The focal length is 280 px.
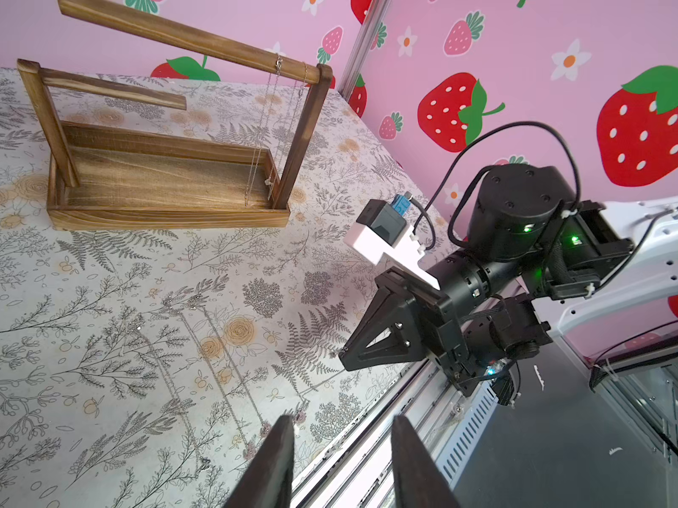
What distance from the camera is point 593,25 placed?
0.514 meters

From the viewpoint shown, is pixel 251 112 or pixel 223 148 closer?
pixel 223 148

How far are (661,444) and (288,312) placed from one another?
34.83 inches

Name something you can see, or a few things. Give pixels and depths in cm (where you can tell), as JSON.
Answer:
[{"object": "necklace", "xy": [265, 113]}, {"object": "top bar", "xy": [190, 37], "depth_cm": 27.5}]

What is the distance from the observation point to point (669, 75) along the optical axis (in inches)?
18.44

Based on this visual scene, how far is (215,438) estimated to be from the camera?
317 millimetres

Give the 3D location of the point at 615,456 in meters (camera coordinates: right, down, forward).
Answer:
(0.545, 0.372, 0.525)

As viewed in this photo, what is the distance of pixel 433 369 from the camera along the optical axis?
18.69 inches

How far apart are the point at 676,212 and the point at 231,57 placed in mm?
454

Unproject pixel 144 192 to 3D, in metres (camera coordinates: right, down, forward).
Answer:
(-0.292, -0.086, 0.444)

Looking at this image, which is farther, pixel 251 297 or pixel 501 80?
pixel 501 80

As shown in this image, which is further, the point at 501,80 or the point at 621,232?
the point at 501,80

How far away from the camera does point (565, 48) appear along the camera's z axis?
1.803 feet

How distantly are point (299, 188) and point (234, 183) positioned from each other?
124 mm

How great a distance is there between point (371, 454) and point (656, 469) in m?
0.666

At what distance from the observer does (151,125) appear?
20.54 inches

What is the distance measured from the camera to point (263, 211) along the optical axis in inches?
18.83

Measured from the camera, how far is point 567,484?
1.477 ft
